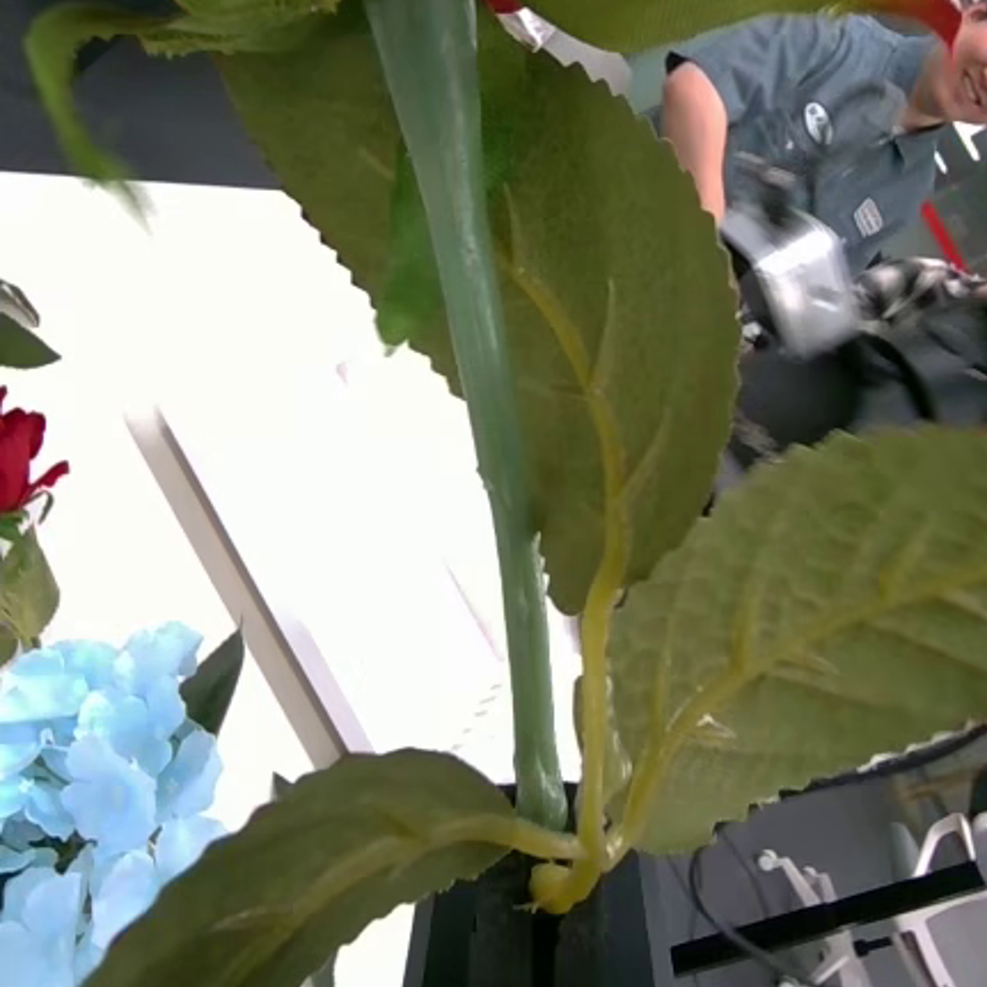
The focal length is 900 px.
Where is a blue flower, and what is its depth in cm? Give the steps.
Location: (104, 800)
Edge pixels: (79, 833), (131, 766)
Size in pixels = √((131 - 79)² + (833 - 766)²) = 85 px
True size ≈ 3.5 cm
Depth = focal length × true size / size in pixels = 900 × 3.5 / 85 = 37.1 cm
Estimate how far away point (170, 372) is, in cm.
66.5
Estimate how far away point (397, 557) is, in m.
0.780
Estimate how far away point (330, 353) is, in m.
0.833
